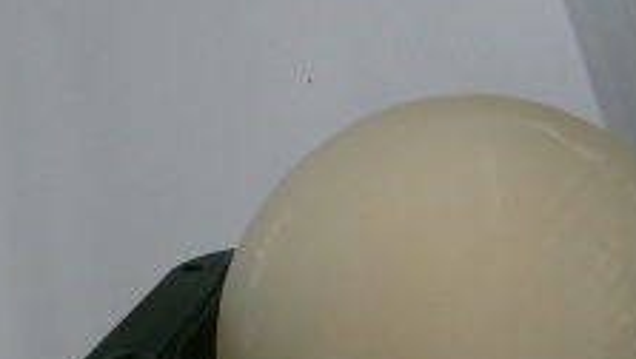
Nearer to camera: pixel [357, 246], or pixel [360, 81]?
Closer: pixel [357, 246]
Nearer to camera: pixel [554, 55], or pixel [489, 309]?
Closer: pixel [489, 309]
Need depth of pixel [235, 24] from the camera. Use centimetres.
Somewhere near 19.1 cm.
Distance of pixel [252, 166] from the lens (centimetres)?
Around 17.8 cm.
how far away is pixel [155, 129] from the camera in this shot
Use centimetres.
I'd say 18.7 cm.
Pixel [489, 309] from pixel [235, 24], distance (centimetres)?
The distance is about 14.3 cm.
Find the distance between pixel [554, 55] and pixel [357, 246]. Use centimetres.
Looks like 12.0 cm.
